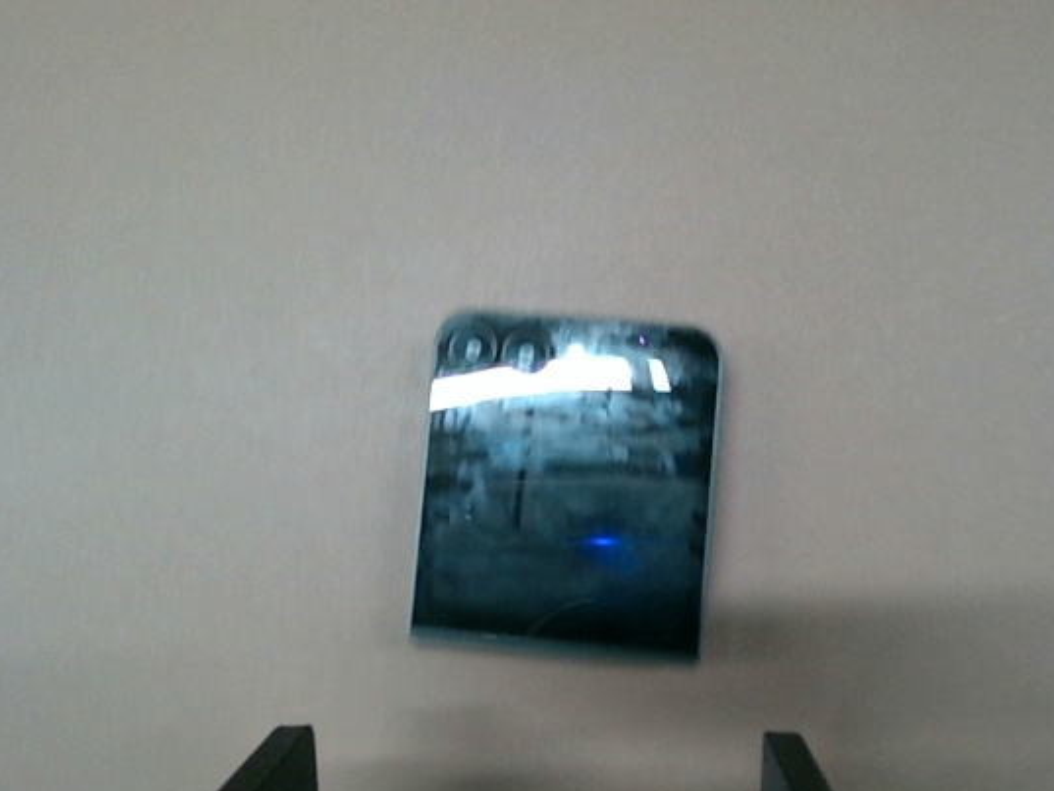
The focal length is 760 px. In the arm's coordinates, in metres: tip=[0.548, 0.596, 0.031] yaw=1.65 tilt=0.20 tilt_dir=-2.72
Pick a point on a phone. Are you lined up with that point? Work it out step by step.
Phone: at (572, 446)
Where the gripper would land: (563, 709)
Offset right in the picture ~ 0.004 m
Offset up in the picture ~ 0.069 m
Picture right, in the arm's axes = (cos(yaw), sin(yaw)) = (cos(1.65), sin(1.65)) = (-0.079, 0.997)
Picture up, in the arm's axes = (-sin(yaw), cos(yaw)) = (-0.997, -0.079)
Move = offset right * picture right + offset up * picture up = 0.004 * (-0.079, 0.997) + 0.069 * (-0.997, -0.079) = (-0.069, -0.001) m
Goal = tip + move = (0.548, 0.596) + (-0.069, -0.001) = (0.479, 0.595) m
Distance to move = sqrt((-0.069)**2 + (-0.001)**2) = 0.069 m
Lined up (within 0.02 m)? 0.069 >= 0.02, so no
